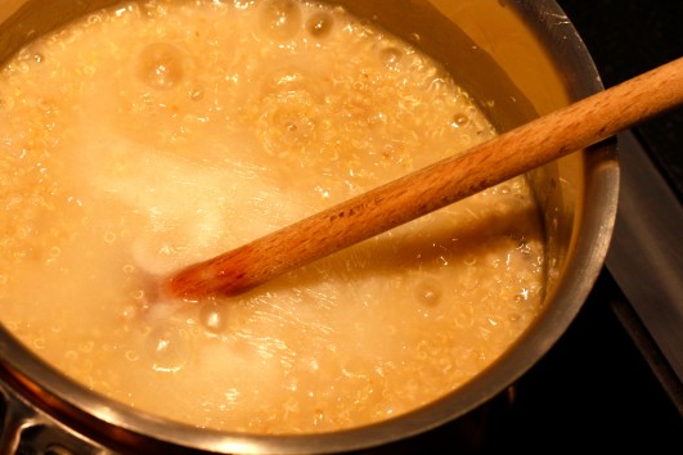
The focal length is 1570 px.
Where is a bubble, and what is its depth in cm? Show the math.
Position in the image: (287, 121)
Edges: (265, 149), (309, 94)
Apparent span = √((309 − 265)² + (149 − 94)²) = 70 px
Physical span ≈ 2.1 cm
Depth = focal length × physical span / apparent span = 1570 × 2.1 / 70 = 47.1 cm
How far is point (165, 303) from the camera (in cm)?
42.8
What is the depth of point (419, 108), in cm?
48.0
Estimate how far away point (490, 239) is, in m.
0.457
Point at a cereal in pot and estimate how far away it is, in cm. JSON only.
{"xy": [214, 181], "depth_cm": 45.5}
